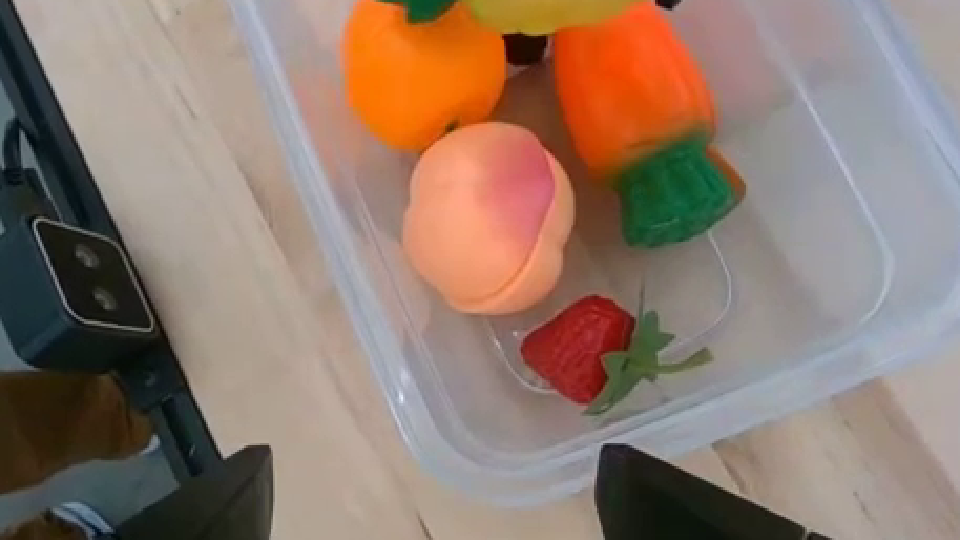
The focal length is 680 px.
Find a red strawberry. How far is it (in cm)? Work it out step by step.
Location: (566, 347)
Opposite edges: (550, 384), (607, 298)
Size in the image = sqrt((607 - 550)^2 + (384 - 298)^2) = 103 px
True size ≈ 3.1 cm
Distance from the camera = focal length * true size / size in the image = 680 * 3.1 / 103 = 20.5 cm
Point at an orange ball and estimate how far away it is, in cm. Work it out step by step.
Location: (425, 70)
Opposite edges: (342, 65), (503, 87)
Size in the image = sqrt((503 - 342)^2 + (87 - 65)^2) = 162 px
True size ≈ 5.0 cm
Distance from the camera = focal length * true size / size in the image = 680 * 5.0 / 162 = 21.0 cm
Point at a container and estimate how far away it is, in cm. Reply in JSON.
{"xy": [845, 270], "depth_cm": 20.6}
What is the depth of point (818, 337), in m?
0.206
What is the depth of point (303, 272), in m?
0.255
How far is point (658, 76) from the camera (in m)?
0.191
